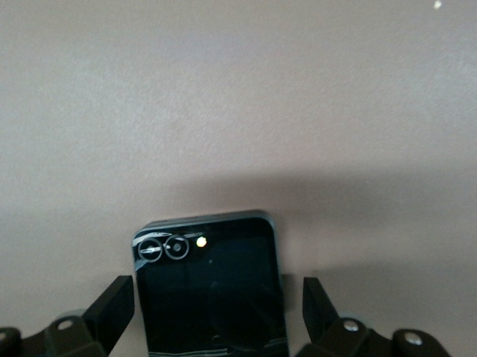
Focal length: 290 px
The TCP must translate sideways to align with the phone at (207, 278), by 0.5 centimeters left.
The gripper's vertical error to the phone at (207, 278), expressed in its own frame, is 1.4 centimeters up.
The camera is separated from the phone at (207, 278) by 14.0 centimeters.
